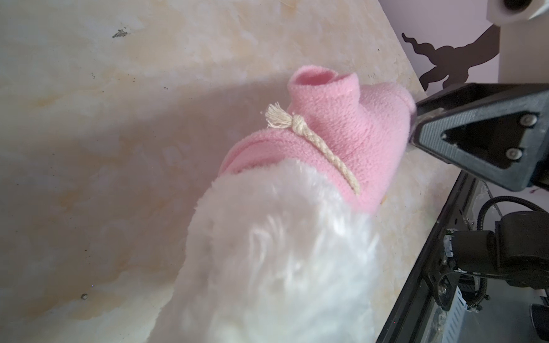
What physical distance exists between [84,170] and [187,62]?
5.26 inches

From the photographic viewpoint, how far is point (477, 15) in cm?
43.2

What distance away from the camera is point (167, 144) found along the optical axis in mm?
196

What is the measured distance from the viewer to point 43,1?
175 millimetres

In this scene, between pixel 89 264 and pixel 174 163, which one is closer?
pixel 89 264

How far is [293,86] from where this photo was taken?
0.357 feet

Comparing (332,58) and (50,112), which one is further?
(332,58)

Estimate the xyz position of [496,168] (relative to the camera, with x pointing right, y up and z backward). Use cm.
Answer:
(15.2, 0.2, -13.7)

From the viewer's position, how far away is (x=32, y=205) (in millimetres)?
148

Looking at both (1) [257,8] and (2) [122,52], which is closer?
(2) [122,52]

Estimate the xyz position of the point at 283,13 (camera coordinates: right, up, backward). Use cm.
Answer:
(1.5, 22.7, -31.4)

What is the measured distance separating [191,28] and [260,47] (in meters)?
0.086

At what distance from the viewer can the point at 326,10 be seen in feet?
1.228

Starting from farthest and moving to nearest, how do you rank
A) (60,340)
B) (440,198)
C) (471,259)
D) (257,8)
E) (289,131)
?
1. (440,198)
2. (471,259)
3. (257,8)
4. (60,340)
5. (289,131)

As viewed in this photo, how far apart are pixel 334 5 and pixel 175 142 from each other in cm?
39.4

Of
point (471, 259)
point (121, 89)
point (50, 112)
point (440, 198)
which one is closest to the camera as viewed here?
point (50, 112)

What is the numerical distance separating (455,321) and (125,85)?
1.780 feet

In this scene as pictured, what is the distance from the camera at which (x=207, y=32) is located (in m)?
0.242

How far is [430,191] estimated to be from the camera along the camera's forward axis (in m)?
0.406

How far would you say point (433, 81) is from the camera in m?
0.540

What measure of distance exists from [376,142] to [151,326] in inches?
7.80

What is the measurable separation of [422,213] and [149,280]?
418 millimetres

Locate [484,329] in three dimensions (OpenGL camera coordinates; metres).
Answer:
(0.381, -0.267, -0.376)
